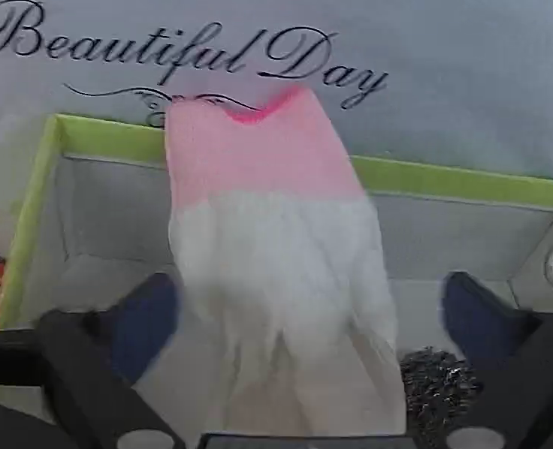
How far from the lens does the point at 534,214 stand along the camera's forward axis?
0.293 metres

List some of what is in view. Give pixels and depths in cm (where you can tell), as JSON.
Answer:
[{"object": "open lime-green box", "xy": [466, 174], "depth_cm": 26.7}, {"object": "pink cuff", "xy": [261, 157]}, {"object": "scourer", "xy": [437, 376]}]

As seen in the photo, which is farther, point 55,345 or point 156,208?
point 156,208

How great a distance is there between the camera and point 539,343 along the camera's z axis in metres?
0.086

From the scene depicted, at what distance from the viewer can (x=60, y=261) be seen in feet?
0.834

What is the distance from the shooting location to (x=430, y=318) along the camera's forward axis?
0.994 ft

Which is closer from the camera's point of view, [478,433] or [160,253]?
[478,433]

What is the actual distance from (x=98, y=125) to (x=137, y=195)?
0.039 meters

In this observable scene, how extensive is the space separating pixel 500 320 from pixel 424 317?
0.637ft

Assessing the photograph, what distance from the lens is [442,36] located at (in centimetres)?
21.8

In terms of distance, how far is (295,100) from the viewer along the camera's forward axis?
22.7 centimetres

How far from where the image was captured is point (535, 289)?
31.1 cm

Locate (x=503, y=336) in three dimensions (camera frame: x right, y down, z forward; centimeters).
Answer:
(4.8, 2.5, 11.2)

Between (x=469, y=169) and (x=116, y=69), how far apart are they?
0.575ft

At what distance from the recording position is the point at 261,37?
210 millimetres

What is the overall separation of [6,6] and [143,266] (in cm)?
15.0

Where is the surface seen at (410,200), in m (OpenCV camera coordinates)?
(0.067, -0.011, 0.273)

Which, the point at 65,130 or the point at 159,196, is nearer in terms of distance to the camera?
the point at 65,130
